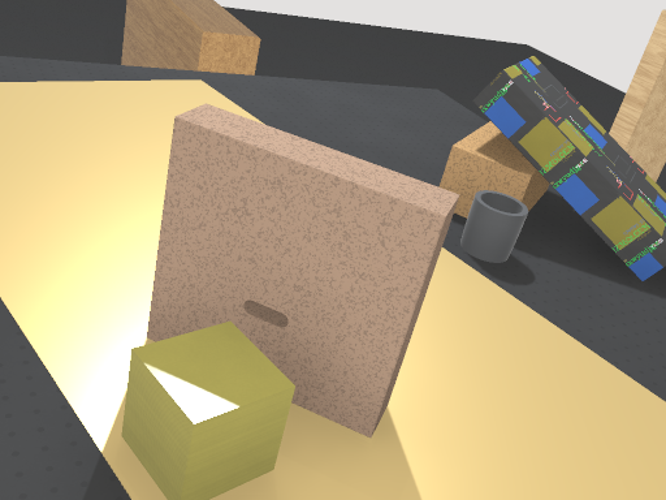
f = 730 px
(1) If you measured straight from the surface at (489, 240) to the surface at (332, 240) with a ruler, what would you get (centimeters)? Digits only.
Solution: 21
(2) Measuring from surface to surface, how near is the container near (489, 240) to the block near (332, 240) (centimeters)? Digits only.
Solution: 17
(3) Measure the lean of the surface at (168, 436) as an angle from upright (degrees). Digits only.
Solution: 0
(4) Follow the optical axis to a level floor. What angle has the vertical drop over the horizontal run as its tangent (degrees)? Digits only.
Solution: 28
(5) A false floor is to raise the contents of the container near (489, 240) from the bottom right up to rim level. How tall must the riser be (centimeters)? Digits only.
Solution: 3
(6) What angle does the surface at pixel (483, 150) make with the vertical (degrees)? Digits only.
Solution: 89
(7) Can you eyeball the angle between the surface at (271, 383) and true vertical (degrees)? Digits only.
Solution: 90
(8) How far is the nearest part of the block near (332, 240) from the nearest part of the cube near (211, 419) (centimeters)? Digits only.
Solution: 2
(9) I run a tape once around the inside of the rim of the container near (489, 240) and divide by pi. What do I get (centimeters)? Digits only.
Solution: 3
